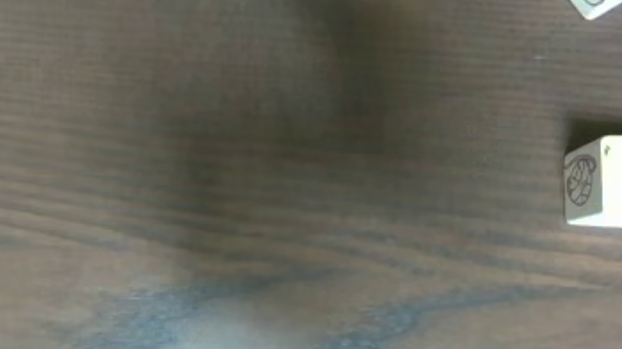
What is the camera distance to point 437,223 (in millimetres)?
254

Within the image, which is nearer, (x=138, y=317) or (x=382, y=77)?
(x=138, y=317)

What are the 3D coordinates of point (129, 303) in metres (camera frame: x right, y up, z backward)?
(-0.079, -0.056, -0.240)

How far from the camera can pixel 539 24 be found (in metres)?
0.273

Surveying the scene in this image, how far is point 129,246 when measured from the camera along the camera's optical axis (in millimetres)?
245

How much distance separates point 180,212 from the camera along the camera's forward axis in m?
0.249

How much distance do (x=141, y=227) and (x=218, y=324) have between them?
0.178ft

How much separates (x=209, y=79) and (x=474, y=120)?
0.383 ft

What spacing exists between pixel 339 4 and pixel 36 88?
14.5cm

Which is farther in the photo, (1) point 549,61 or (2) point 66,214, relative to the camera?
(1) point 549,61

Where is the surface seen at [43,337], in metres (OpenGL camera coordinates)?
(-0.117, -0.071, -0.235)

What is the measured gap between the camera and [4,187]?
0.248m

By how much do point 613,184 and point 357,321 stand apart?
4.21 inches

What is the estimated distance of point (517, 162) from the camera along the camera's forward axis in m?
0.261

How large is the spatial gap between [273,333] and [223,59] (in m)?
0.124

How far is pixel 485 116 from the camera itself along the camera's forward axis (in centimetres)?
26.4

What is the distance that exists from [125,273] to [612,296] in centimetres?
20.0

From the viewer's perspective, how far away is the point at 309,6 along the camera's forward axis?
0.271 meters

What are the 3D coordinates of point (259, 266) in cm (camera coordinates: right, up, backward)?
(-2.3, -3.9, -24.6)

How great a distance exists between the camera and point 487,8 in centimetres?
27.4
